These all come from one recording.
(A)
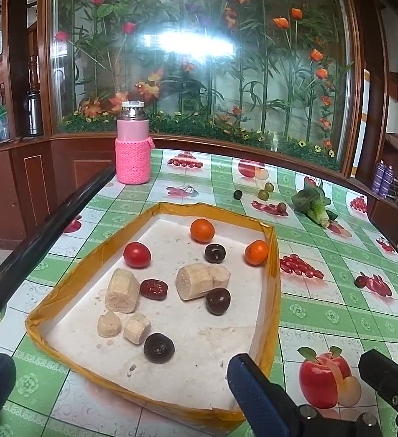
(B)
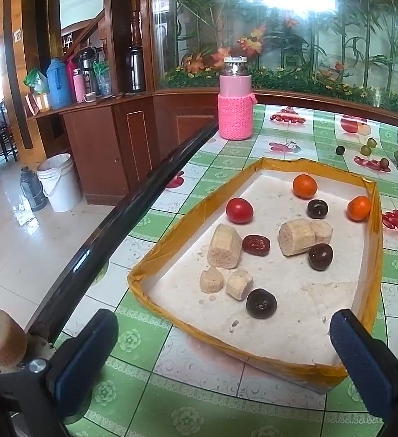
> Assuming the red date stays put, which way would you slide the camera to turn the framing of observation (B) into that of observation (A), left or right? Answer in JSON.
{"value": "right"}
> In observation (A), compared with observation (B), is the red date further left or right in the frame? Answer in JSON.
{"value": "left"}
